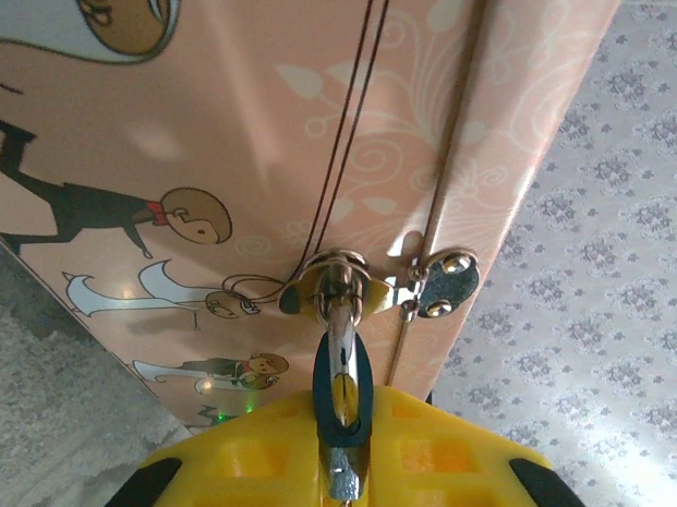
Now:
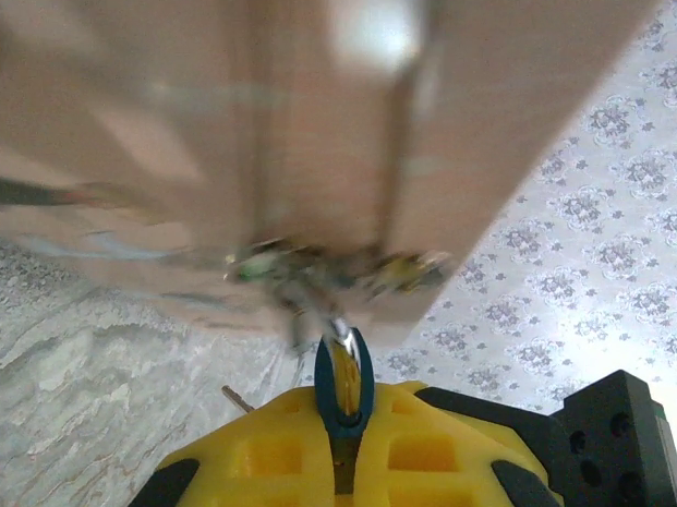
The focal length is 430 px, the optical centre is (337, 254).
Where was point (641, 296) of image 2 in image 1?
[614, 369]
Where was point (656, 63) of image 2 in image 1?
[589, 159]
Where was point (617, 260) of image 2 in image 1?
[586, 335]
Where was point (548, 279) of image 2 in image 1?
[524, 359]
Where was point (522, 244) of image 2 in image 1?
[495, 326]
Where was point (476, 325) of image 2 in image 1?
[460, 410]
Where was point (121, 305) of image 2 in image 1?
[111, 449]
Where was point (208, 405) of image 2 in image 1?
out of view
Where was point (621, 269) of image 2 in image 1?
[591, 344]
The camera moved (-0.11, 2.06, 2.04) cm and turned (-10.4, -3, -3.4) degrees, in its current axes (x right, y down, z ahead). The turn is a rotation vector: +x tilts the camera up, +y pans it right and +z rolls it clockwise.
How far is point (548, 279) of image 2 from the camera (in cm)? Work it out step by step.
Same point in image 1: (524, 359)
Lens distortion: small
Corrected for the turn = (524, 359) rotated by (10.4, 3, 3.4) degrees = (541, 292)
Parallax in y = 292 − 279 = 13 px
Pixels from centre = 292 − 254 = 38 px
Depth = (focal length × move down − pixels from centre × move ahead) / parallax = (430 × 2.06 − 38 × 2.04) / 13 = (885.8 − 77.52) / 13 = 808.28 / 13 = 62.2 cm
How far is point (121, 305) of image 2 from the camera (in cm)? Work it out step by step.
Same point in image 1: (111, 449)
Lens distortion: small
Corrected for the turn = (111, 449) rotated by (10.4, 3, 3.4) degrees = (143, 346)
Parallax in y = 346 − 305 = 41 px
Pixels from centre = 346 − 254 = 92 px
Depth = (focal length × move down − pixels from centre × move ahead) / parallax = (430 × 2.06 − 92 × 2.04) / 41 = (885.8 − 187.68) / 41 = 698.12 / 41 = 17.0 cm
